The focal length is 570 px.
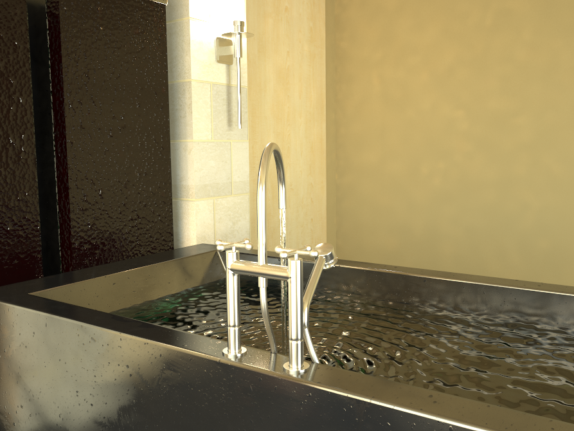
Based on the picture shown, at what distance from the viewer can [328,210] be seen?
4799 millimetres

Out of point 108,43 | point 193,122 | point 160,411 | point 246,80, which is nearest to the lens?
point 160,411

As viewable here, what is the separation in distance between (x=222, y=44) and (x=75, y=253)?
1.38m

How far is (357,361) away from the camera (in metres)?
1.49

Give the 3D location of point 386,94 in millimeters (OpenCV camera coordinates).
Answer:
(795, -961, 4526)

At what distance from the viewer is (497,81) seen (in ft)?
13.3

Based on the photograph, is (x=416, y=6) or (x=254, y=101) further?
(x=416, y=6)

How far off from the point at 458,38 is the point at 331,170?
1431 mm

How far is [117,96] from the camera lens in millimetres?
2570

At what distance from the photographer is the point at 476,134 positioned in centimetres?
416

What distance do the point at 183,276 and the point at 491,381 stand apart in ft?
4.31

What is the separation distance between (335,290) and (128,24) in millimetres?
1527

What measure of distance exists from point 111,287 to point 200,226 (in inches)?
41.1

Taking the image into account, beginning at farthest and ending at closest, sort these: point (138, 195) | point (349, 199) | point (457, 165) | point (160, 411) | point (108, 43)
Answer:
point (349, 199), point (457, 165), point (138, 195), point (108, 43), point (160, 411)

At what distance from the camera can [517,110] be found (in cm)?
398

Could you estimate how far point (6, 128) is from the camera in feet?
7.08

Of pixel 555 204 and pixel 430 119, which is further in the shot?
pixel 430 119

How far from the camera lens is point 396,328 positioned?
5.81 feet

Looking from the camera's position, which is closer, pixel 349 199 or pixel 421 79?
pixel 421 79

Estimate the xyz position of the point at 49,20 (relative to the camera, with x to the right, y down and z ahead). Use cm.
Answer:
(-97, -80, 234)

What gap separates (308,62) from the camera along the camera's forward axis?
440cm

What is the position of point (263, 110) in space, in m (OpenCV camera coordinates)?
(-0.17, -0.73, 3.97)

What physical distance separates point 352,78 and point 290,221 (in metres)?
1.33
